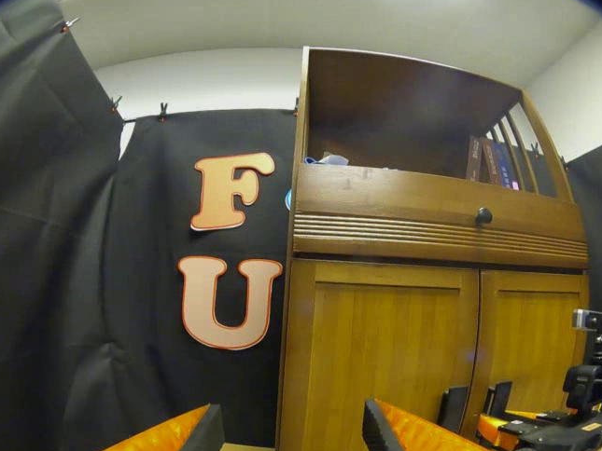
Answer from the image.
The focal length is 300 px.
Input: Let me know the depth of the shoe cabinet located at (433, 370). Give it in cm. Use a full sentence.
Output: The shoe cabinet located at (433, 370) sits 33.7 cm from the camera.
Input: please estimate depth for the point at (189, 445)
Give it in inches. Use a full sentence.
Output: From where the picture was taken, the point at (189, 445) is about 3.1 in away.
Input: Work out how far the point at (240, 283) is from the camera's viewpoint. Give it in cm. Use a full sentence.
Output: The estimated depth of the point at (240, 283) from the camera is 85.6 cm.
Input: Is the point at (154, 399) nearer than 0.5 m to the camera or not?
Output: no
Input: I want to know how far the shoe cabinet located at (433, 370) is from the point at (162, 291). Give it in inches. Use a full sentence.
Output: The segment joining the shoe cabinet located at (433, 370) and the point at (162, 291) has a length of 32.9 in.
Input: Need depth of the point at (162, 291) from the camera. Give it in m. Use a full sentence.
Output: The point at (162, 291) has a depth from the camera of 0.874 m.
